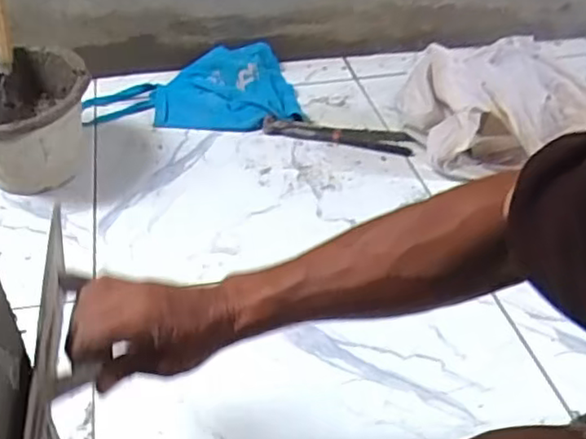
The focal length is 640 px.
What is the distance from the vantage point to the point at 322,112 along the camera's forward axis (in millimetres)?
1194

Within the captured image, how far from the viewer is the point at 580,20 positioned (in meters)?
1.434

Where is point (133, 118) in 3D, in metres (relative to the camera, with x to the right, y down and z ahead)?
(-0.299, -0.186, 1.162)

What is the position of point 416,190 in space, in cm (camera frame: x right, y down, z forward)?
(18.2, -4.2, 100.9)

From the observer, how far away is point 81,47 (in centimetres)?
122.4

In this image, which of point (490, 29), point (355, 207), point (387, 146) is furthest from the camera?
point (490, 29)

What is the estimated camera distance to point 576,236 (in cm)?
35.6

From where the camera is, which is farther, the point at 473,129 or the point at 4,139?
the point at 473,129

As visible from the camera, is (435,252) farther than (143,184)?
No

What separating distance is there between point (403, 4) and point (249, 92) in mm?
381

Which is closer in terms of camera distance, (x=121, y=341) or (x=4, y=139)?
(x=121, y=341)

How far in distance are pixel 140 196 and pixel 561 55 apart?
0.934 m

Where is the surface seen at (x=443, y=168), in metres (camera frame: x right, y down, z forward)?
(0.224, -0.077, 1.019)

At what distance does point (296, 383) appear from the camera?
2.356ft

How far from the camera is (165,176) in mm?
1024

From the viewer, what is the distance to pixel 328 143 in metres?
1.105

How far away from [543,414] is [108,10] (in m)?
0.986

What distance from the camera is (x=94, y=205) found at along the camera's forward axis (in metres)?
0.948

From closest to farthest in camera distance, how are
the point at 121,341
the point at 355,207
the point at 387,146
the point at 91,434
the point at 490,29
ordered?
the point at 121,341 < the point at 91,434 < the point at 355,207 < the point at 387,146 < the point at 490,29

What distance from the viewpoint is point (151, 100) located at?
1.196m

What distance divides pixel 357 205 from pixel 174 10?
564 mm

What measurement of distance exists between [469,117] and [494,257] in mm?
591

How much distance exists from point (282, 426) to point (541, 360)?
12.41 inches
